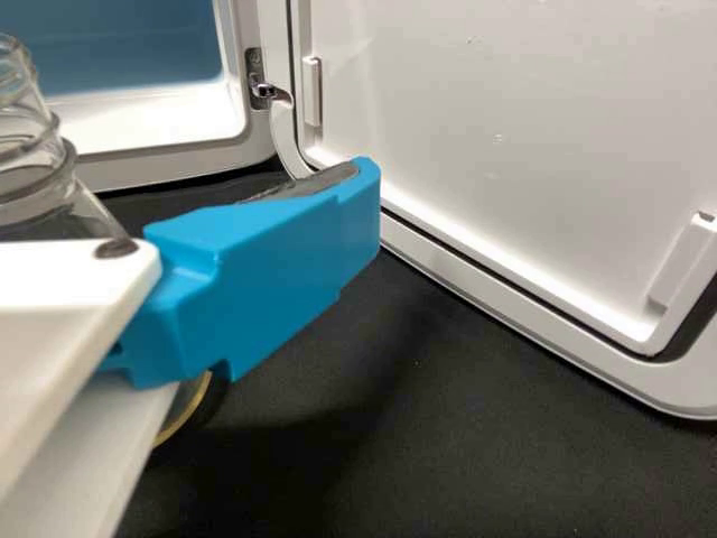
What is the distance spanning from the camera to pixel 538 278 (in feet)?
0.656

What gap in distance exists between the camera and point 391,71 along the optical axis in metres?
0.212

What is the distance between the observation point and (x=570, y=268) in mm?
189

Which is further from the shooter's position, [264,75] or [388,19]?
[264,75]

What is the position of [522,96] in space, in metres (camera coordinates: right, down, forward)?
(0.059, -0.061, 0.172)

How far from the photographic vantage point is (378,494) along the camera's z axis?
0.175 m

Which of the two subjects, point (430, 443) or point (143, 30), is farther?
point (143, 30)

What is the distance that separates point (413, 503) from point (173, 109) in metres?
0.287

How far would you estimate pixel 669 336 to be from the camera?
0.171 meters

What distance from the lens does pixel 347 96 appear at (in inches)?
9.45

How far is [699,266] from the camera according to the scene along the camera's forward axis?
0.153m

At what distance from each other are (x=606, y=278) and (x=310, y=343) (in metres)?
0.125

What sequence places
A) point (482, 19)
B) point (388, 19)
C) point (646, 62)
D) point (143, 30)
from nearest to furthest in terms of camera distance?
point (646, 62) < point (482, 19) < point (388, 19) < point (143, 30)

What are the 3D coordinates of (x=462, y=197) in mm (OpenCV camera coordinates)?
(47, -31, 213)

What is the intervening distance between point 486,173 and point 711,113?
77 millimetres

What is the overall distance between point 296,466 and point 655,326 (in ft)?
0.456

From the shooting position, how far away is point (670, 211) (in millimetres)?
154

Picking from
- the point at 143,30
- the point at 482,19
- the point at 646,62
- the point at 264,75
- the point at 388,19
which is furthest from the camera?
the point at 143,30

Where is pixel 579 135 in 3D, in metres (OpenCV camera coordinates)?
(0.075, -0.045, 0.164)

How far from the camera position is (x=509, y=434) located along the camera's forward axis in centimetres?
19.4

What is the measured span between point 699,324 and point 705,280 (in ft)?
0.057

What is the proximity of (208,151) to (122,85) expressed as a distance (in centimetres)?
10.8

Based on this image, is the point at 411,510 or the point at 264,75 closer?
the point at 411,510
